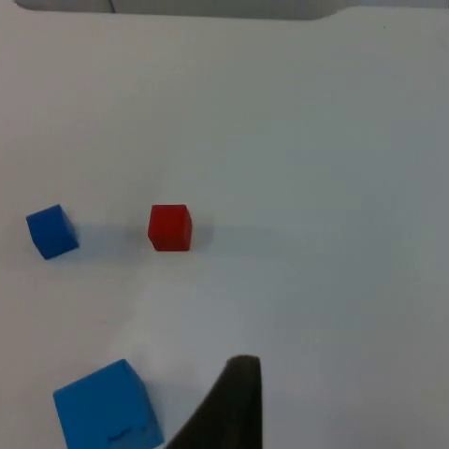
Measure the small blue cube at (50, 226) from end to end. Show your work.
Real size: about 3.9 cm
Edges: (44, 209), (61, 254)
Size in pixels = sqrt((61 - 44)^2 + (254 - 209)^2) = 48 px
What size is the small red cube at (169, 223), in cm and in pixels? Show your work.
Real size: about 3.7 cm
Edges: (169, 205), (169, 250)
Size in pixels = 250 - 205 = 45 px
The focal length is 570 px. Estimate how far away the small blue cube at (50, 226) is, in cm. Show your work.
Depth = focal length * real size / size in pixels = 570 * 3.9 / 48 = 46.3 cm
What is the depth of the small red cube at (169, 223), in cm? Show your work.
Depth = focal length * real size / size in pixels = 570 * 3.7 / 45 = 46.9 cm
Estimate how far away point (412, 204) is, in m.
0.497
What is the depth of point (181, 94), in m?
0.585
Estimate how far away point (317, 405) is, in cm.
40.4
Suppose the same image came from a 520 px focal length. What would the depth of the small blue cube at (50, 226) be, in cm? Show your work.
Depth = focal length * real size / size in pixels = 520 * 3.9 / 48 = 42.2 cm
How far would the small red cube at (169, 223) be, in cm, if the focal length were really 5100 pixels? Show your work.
Depth = focal length * real size / size in pixels = 5100 * 3.7 / 45 = 419.3 cm
